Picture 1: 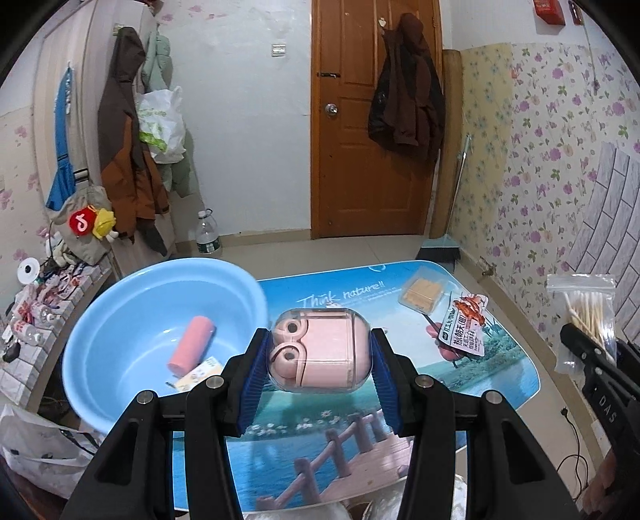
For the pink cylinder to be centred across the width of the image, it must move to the right.
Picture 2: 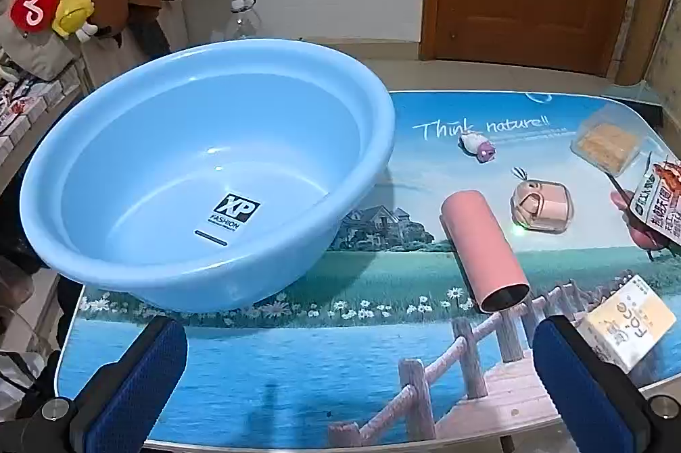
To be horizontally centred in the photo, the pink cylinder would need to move left.
